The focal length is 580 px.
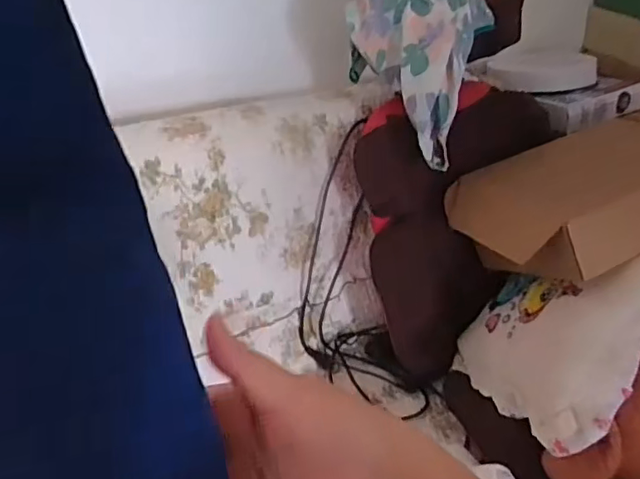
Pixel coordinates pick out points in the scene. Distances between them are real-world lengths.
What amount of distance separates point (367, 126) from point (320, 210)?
166 millimetres

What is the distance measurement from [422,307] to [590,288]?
285 millimetres

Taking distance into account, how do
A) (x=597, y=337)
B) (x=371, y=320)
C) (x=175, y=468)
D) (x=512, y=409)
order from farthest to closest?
1. (x=371, y=320)
2. (x=512, y=409)
3. (x=597, y=337)
4. (x=175, y=468)

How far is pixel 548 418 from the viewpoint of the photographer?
75.5 centimetres

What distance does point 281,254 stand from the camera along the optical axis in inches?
38.95

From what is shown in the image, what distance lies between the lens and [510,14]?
2.991ft

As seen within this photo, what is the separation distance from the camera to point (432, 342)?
3.291ft

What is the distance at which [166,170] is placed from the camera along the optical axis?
2.852 ft

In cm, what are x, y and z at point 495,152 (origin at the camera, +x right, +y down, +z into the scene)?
(33.2, -16.6, 107.1)

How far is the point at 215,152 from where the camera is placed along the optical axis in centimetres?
90.1

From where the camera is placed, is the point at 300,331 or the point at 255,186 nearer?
the point at 255,186

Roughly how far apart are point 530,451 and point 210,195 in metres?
0.608

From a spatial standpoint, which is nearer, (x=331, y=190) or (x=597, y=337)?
(x=597, y=337)

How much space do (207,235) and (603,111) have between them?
0.853m

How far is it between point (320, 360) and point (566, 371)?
433 mm

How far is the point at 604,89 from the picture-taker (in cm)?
120.2

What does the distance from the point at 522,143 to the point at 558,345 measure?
1.351 ft

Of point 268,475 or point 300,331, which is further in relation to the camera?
point 300,331

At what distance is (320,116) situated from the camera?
985mm

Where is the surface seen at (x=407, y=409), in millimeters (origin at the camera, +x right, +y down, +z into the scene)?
(150, 292, 1008)

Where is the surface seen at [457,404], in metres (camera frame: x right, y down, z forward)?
(0.227, 0.271, 0.956)

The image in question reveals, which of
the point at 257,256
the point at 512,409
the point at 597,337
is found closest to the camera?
the point at 597,337

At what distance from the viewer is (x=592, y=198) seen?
93.1 centimetres
